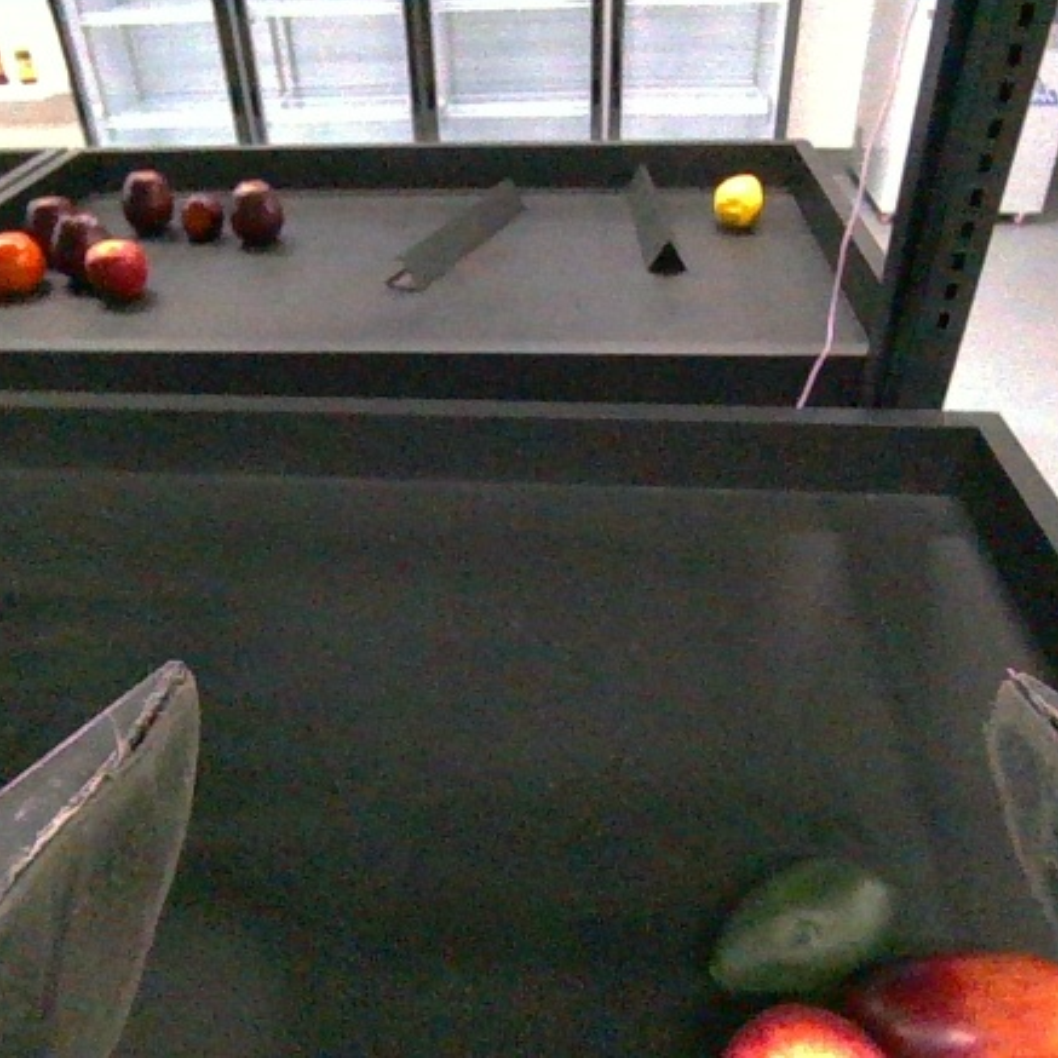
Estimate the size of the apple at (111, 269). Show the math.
Physical size ≈ 7.6 cm
Opposite edges: (85, 269), (148, 269)
Apparent size = 148 − 85 = 63 px
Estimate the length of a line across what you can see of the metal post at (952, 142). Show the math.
Physical size ≈ 7.5 cm
Opposite edges: (913, 131), (1011, 159)
Apparent size = √((1011 − 913)² + (159 − 131)²) = 102 px
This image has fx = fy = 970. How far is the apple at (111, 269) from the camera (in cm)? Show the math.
Depth = focal length × physical size ÷ apparent size = 970 × 7.6 ÷ 63 = 117.0 cm
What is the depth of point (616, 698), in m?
0.65
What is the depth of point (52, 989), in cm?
7.3
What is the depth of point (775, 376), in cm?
90.9
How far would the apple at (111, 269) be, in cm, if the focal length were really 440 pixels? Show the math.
Depth = focal length × physical size ÷ apparent size = 440 × 7.6 ÷ 63 = 53.1 cm
